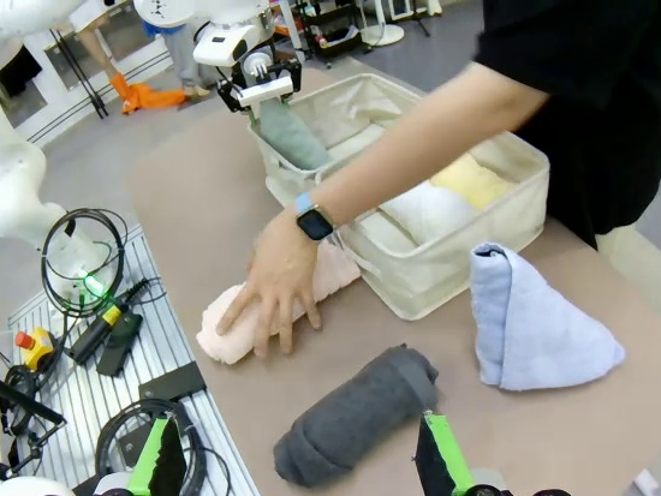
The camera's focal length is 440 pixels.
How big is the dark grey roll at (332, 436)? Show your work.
Physical size ≈ 21.4 cm
Edges: (280, 475), (430, 364)
Size in pixels = √((430 − 280)² + (475 − 364)²) = 187 px
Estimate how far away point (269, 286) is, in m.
0.564
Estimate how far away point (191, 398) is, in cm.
77.4
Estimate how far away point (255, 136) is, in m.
0.709
